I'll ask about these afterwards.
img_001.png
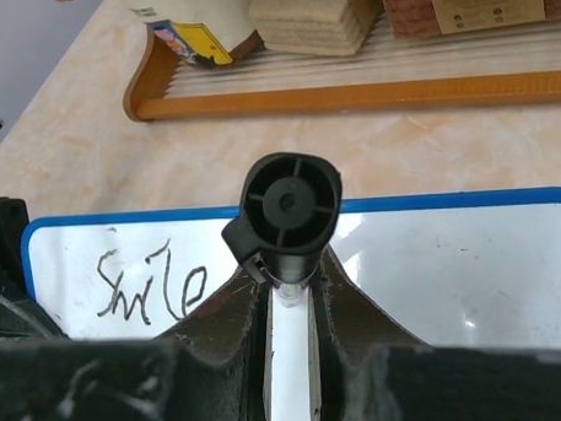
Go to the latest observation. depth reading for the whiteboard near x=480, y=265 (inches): 7
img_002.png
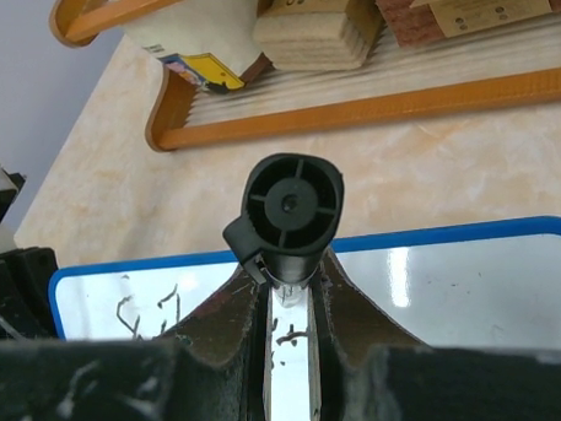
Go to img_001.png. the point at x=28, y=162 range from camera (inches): 24
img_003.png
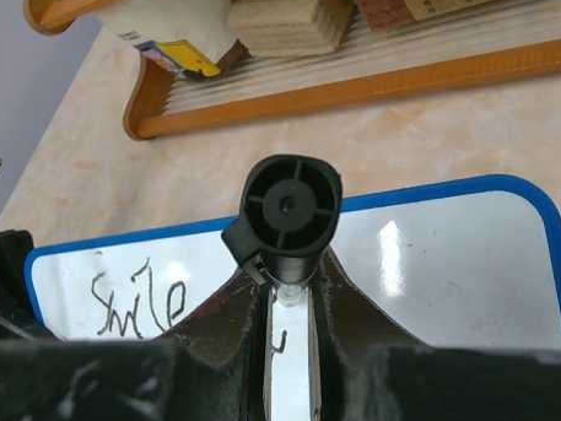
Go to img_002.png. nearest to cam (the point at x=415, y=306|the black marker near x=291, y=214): black marker near x=291, y=214
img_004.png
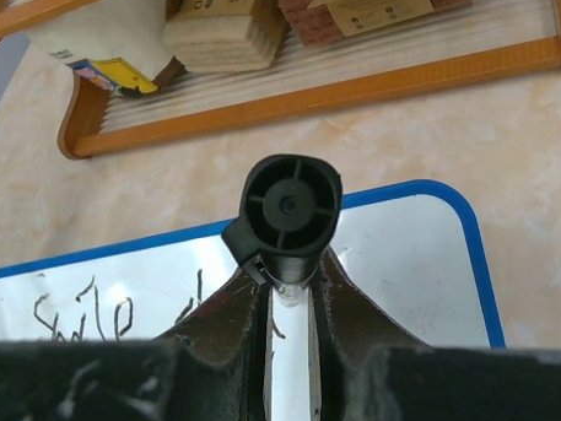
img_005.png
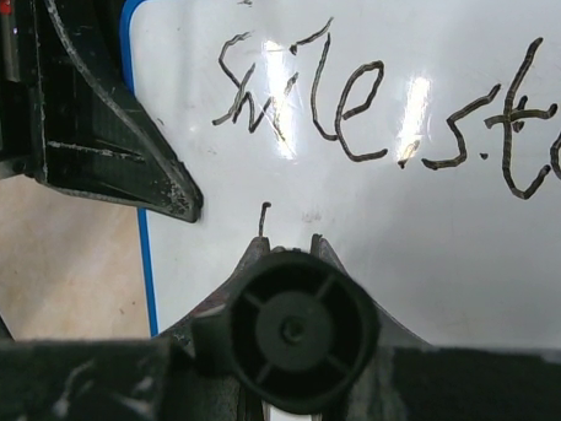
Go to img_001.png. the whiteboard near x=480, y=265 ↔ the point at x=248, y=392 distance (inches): 5
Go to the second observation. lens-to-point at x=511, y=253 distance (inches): 7
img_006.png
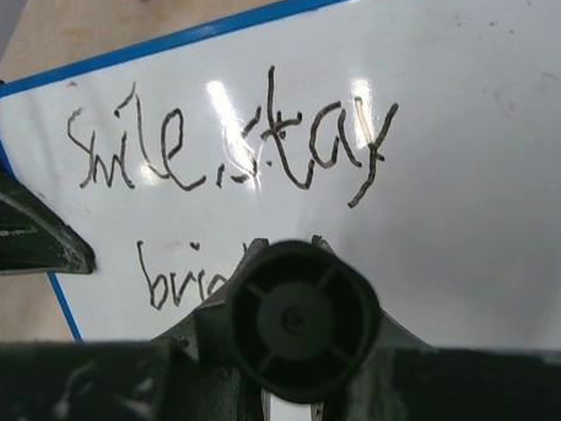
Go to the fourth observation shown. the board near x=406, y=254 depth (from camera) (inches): 8
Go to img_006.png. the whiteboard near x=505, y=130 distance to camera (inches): 5
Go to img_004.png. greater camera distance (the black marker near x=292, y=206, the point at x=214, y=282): point at x=214, y=282
